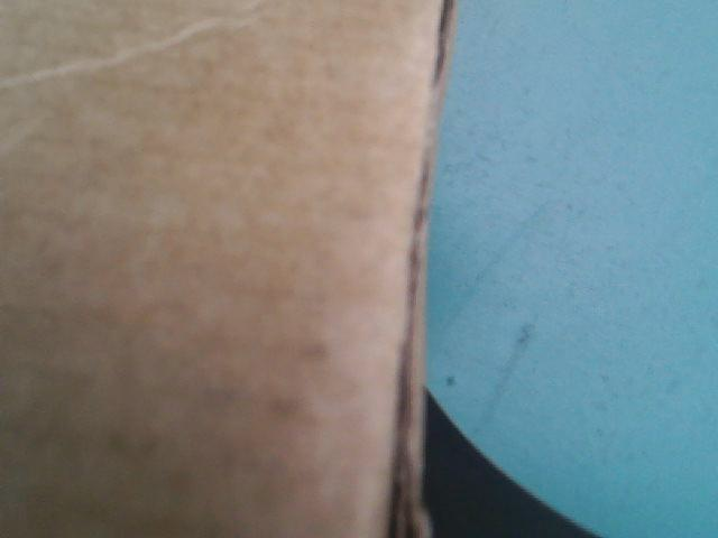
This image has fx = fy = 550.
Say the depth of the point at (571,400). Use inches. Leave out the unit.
9.6

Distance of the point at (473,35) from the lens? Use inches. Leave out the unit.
9.3

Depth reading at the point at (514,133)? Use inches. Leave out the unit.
9.4

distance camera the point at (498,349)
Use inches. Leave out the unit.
9.6

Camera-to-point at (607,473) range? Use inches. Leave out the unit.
9.7

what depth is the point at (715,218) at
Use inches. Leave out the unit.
9.4

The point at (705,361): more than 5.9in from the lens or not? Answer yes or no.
Yes.

